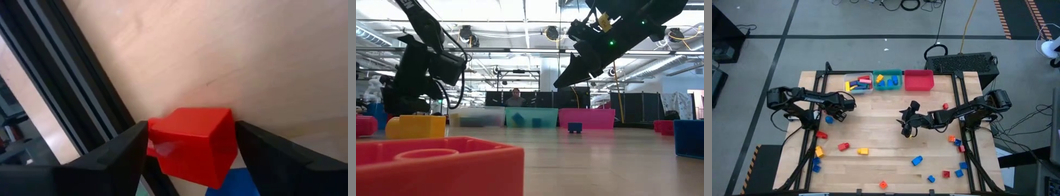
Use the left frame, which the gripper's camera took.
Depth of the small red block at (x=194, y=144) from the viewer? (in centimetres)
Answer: The camera is 8 centimeters from the small red block at (x=194, y=144).
